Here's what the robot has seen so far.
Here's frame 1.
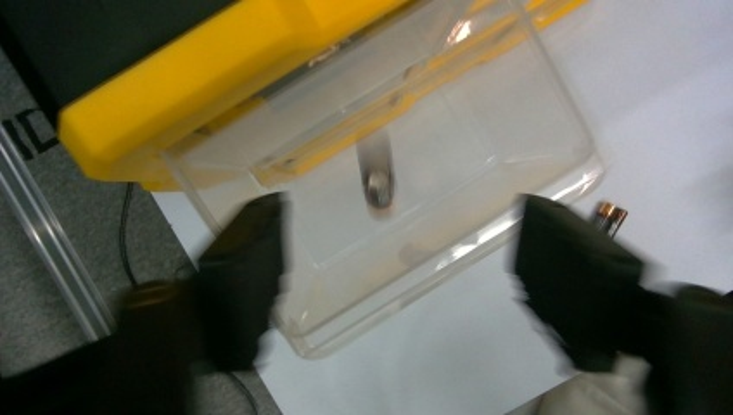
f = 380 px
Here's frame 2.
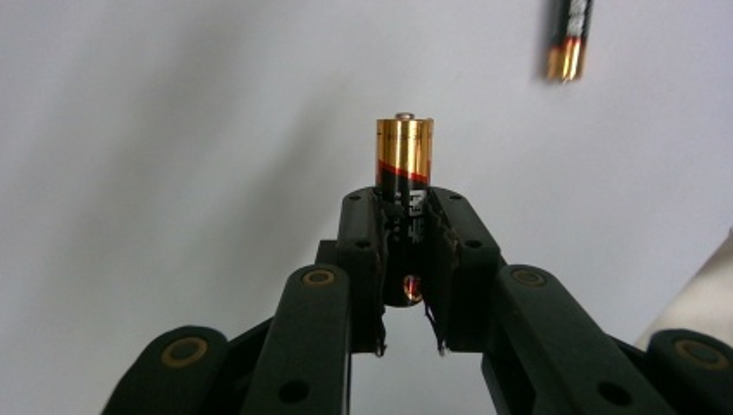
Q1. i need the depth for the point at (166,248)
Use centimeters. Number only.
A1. 17.5

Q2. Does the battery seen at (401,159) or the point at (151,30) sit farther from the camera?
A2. point at (151,30)

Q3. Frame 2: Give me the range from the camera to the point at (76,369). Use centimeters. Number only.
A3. 18.5

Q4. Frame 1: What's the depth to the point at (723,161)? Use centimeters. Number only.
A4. 41.6

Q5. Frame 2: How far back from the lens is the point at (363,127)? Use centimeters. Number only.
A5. 16.9

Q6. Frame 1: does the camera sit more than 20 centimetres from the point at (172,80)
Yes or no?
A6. no

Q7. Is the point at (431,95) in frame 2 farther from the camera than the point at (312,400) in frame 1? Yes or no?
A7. no

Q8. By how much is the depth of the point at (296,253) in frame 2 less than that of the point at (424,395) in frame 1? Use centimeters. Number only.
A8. 25.0

